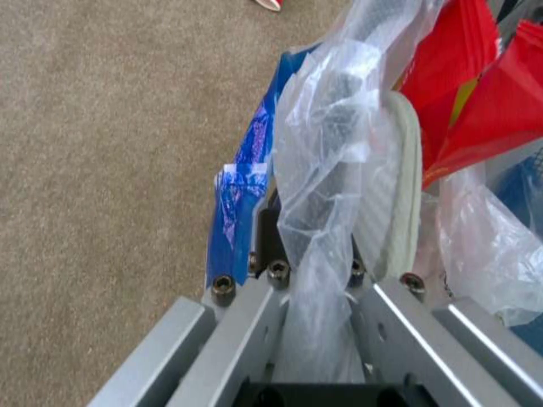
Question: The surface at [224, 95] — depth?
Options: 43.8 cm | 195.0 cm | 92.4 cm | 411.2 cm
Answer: 43.8 cm

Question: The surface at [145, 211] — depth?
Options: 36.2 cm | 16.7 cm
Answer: 36.2 cm

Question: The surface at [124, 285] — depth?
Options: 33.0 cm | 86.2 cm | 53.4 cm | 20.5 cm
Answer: 33.0 cm

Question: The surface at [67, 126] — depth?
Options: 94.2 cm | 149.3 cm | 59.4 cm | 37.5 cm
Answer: 37.5 cm

